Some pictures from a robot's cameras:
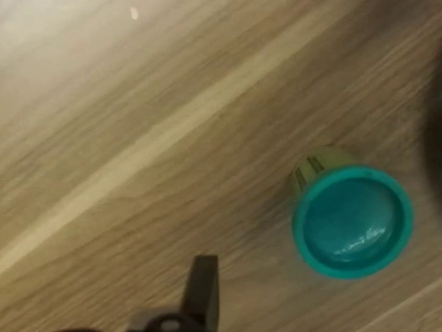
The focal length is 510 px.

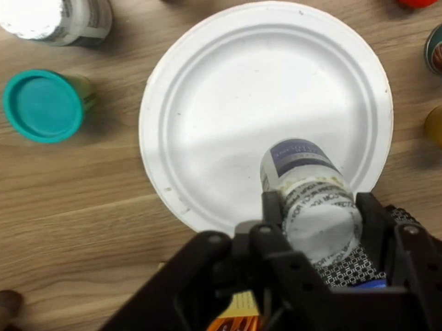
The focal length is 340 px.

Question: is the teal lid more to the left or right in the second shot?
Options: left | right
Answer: left

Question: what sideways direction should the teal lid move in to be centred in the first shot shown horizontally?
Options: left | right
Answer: left

